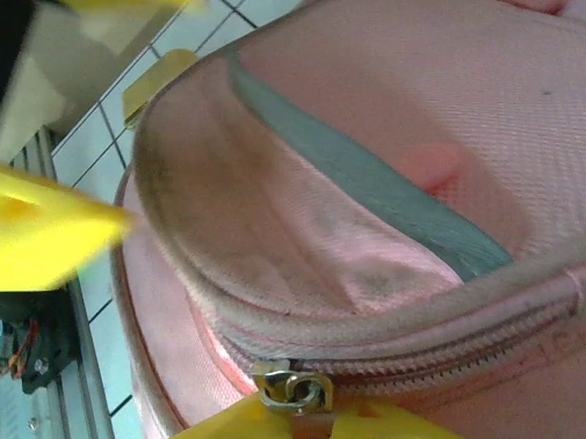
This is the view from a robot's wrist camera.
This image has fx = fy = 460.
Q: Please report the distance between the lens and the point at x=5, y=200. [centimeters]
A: Approx. 8.0 cm
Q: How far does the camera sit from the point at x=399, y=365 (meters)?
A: Approx. 0.080 m
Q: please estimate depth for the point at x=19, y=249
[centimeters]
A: Approx. 8.1 cm
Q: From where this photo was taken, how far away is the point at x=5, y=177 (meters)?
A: Approx. 0.080 m
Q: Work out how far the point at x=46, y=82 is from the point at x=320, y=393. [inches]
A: Approx. 27.8 in
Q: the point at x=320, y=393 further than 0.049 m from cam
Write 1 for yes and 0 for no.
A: 1
